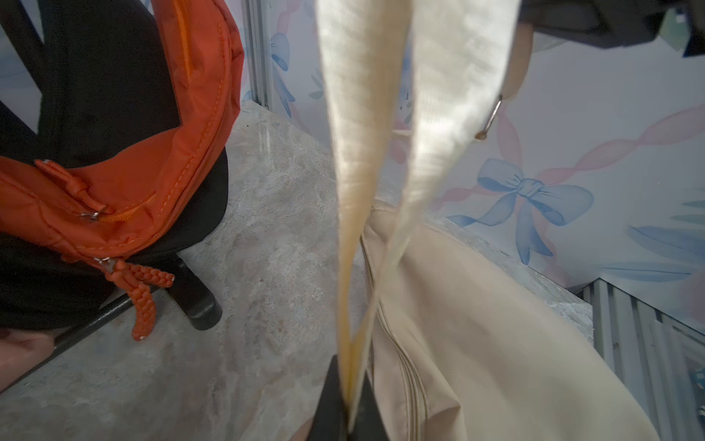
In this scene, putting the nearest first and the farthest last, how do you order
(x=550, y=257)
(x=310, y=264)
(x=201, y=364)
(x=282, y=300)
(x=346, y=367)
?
(x=346, y=367) < (x=201, y=364) < (x=282, y=300) < (x=310, y=264) < (x=550, y=257)

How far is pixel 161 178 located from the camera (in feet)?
0.602

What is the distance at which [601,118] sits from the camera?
0.940ft

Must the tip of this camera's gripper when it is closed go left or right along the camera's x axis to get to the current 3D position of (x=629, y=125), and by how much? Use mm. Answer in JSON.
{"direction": "right", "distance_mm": 316}

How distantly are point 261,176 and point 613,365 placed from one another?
517 millimetres

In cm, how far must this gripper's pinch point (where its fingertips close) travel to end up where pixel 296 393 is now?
16.1

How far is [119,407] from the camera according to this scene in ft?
0.641

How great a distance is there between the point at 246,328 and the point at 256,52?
53.7 centimetres

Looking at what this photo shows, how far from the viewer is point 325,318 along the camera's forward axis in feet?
0.875

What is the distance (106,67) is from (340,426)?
0.295 m

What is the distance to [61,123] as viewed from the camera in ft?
0.638

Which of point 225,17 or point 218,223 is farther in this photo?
point 218,223

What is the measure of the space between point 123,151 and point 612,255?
60.1 cm

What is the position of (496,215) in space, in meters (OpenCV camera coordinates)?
(0.254, -0.014, 0.420)

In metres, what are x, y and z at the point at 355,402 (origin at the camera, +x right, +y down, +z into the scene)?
(0.002, 0.047, 0.069)

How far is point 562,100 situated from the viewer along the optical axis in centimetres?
29.9

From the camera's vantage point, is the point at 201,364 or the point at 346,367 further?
the point at 201,364

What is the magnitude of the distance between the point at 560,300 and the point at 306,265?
1.140ft

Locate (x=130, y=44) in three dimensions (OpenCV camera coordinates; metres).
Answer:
(-0.188, -0.146, 0.214)

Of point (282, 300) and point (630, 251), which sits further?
point (630, 251)

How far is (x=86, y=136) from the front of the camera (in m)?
0.209

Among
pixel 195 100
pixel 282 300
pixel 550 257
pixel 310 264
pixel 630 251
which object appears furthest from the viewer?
pixel 550 257

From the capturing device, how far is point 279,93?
0.586 metres

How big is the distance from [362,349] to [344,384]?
0.036 feet

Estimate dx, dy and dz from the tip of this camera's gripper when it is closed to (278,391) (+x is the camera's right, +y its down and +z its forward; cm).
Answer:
(-6.1, 8.8, 12.4)

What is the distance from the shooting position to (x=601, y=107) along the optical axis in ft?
0.926

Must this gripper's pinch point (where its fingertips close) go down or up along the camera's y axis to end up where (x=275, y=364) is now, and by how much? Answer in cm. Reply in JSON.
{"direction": "down", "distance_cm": 7.2}
